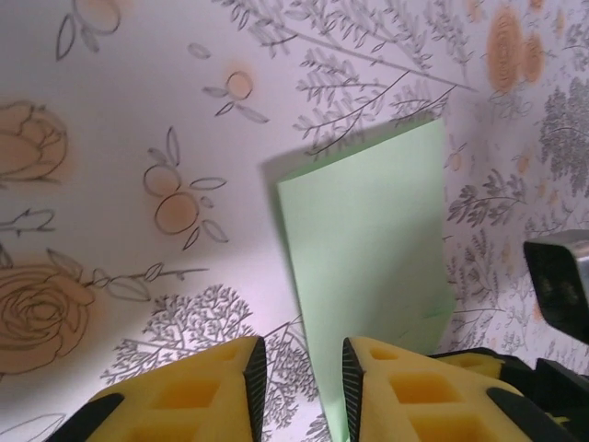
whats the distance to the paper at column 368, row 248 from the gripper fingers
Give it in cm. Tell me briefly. 7.2 centimeters, roughly.
